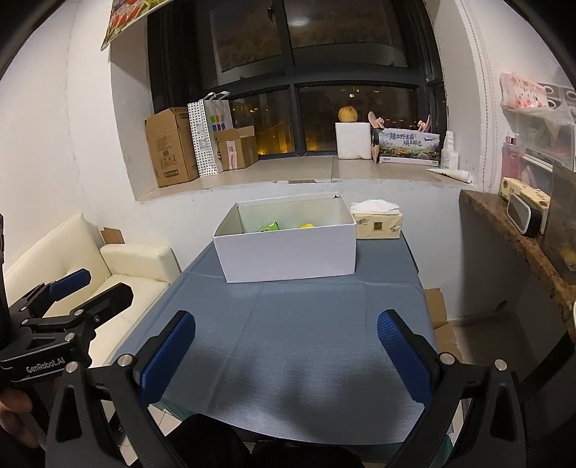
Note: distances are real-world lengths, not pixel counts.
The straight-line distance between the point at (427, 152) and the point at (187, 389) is 113.7cm.
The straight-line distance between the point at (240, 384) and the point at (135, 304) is 82.3cm.
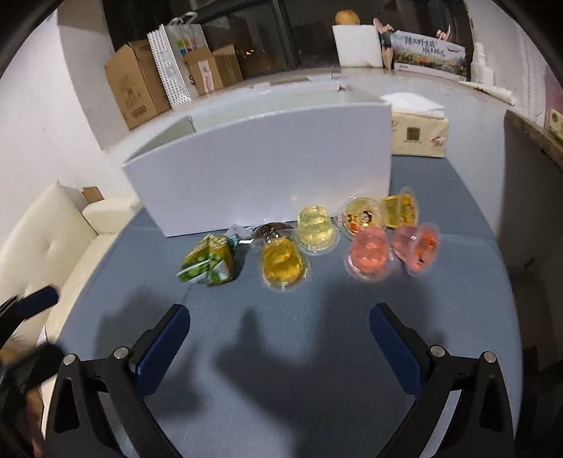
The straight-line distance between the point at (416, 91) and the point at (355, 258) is 42.7cm.
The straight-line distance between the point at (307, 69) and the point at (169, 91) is 56.0cm.
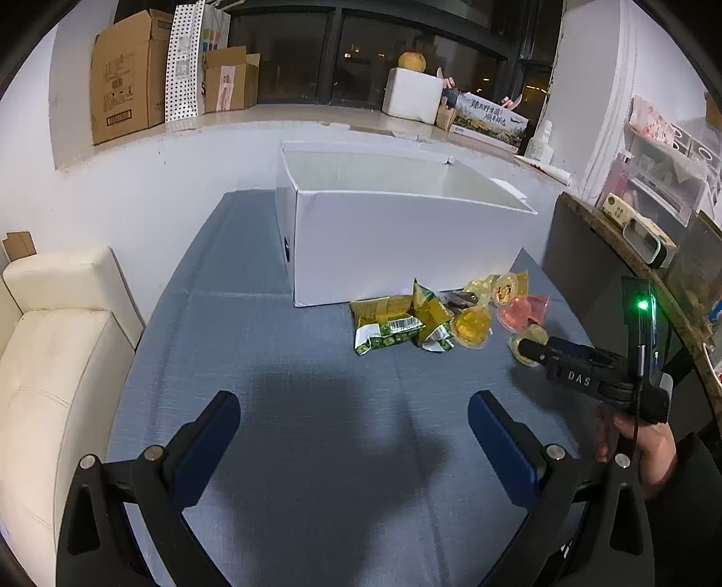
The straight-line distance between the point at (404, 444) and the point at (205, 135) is 58.6cm.
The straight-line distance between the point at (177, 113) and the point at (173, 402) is 80.0cm.
